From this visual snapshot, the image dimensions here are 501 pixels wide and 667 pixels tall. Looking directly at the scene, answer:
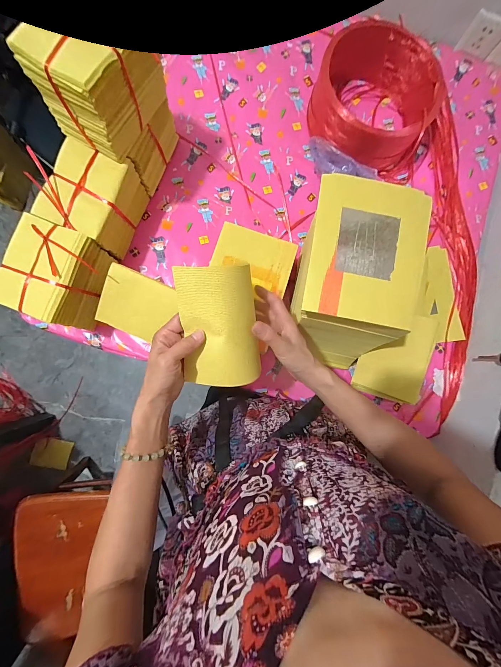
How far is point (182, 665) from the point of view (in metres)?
0.164

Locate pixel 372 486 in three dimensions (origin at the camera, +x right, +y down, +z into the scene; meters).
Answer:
(0.109, 0.137, 0.251)

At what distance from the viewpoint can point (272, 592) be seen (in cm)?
18.2

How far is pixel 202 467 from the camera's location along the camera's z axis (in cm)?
42.6

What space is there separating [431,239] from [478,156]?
273 millimetres

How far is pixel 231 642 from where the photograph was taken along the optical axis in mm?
164

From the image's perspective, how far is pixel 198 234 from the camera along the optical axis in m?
0.651

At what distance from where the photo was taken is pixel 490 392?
22.58 inches

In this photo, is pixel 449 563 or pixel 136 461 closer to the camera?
pixel 449 563

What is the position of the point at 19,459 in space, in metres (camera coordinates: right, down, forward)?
(-0.977, 0.535, 1.191)

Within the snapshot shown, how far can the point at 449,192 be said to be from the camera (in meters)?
0.713

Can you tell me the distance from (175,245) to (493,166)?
2.788 ft

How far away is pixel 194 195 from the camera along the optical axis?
2.171ft

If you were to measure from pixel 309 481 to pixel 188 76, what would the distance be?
2.918 ft

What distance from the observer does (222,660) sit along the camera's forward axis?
15.9 cm

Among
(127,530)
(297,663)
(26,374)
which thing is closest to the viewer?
(297,663)

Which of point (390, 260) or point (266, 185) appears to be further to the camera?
point (266, 185)

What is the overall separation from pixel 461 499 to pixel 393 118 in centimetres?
85.8

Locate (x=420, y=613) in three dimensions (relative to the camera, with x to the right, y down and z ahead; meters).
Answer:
(0.097, 0.160, 0.160)

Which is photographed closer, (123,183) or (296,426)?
(296,426)

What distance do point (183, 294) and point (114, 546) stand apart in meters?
0.296

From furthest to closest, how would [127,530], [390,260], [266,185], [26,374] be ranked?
[26,374] → [266,185] → [390,260] → [127,530]

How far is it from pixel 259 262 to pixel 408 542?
1.585ft
